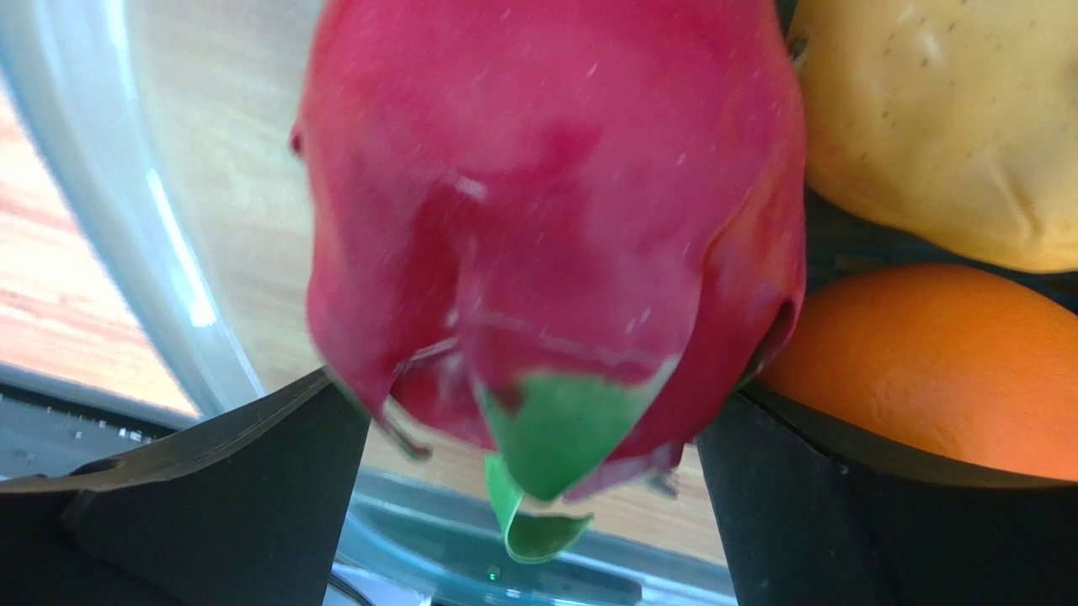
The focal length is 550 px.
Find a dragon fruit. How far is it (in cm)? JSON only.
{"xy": [548, 146], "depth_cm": 8.2}
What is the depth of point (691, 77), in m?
0.082
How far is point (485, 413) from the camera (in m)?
0.098
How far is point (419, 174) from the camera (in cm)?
8.5
